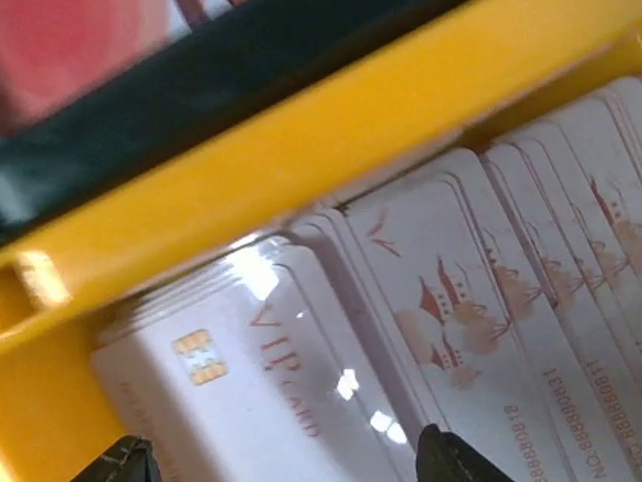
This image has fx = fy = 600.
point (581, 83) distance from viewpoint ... 0.12 m.
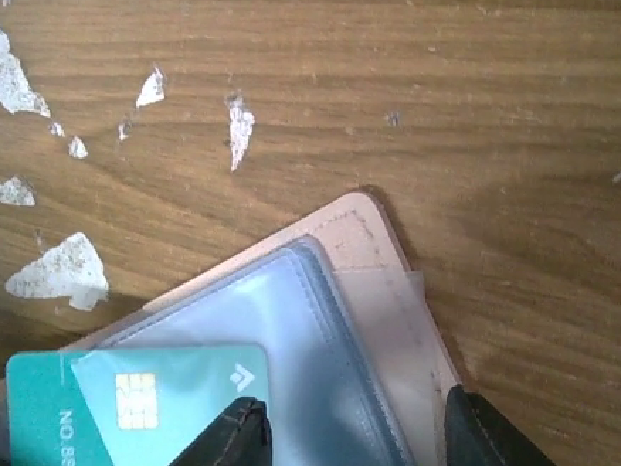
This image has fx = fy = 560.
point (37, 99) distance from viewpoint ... 0.14 m.
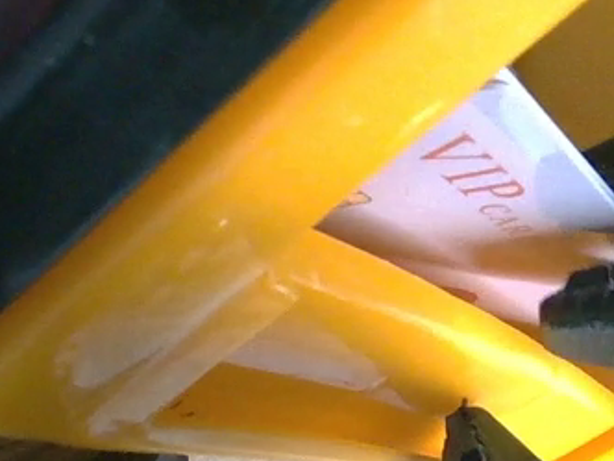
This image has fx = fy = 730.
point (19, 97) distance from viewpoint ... 0.03 m.
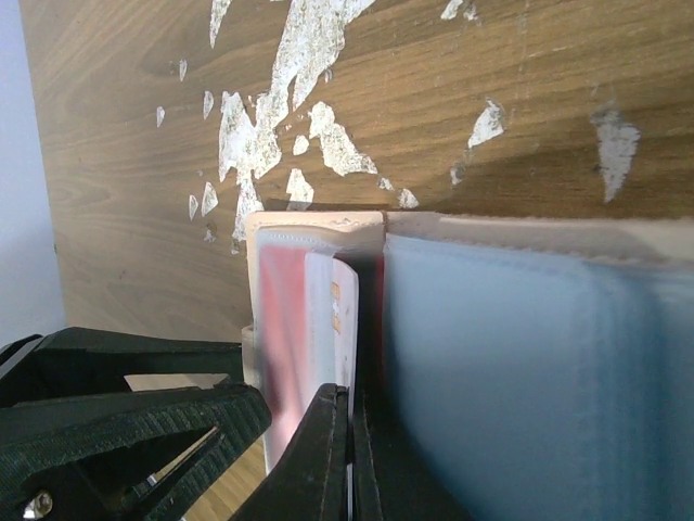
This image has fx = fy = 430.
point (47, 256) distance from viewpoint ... 0.50 m.
